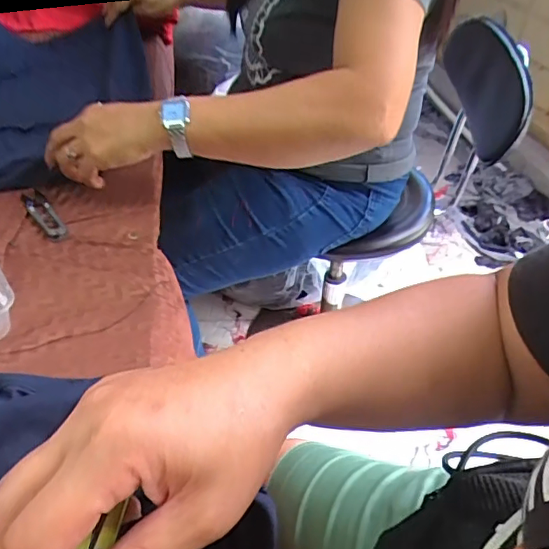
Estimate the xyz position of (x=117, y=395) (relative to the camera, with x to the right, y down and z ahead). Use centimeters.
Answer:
(-5.8, 4.5, 19.3)

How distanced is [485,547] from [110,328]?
1.056 ft

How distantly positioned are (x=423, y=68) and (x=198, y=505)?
709mm

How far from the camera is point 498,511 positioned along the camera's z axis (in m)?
0.302

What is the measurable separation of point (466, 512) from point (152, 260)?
0.353m

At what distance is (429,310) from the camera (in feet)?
0.961

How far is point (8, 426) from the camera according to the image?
331mm

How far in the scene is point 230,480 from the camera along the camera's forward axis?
190 millimetres

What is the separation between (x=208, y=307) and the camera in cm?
139.1

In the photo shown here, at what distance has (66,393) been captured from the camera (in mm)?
361

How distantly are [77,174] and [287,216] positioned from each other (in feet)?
1.088

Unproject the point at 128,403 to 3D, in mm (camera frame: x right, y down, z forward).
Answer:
(-53, 47, 187)

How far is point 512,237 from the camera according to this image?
1.628 meters

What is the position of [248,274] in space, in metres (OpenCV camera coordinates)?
(-0.043, 0.001, 0.855)

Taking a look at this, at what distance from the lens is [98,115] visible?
1.779 ft

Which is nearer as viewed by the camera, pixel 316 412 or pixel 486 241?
pixel 316 412

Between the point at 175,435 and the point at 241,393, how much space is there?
0.107 ft

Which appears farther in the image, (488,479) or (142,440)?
(488,479)

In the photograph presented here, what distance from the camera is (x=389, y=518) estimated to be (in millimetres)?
432

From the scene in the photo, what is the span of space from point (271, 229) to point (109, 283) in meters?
0.356

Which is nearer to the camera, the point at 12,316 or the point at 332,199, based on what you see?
the point at 12,316

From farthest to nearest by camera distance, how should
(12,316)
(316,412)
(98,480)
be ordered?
(12,316) > (316,412) > (98,480)

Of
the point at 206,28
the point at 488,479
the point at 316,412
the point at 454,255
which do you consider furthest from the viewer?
the point at 454,255
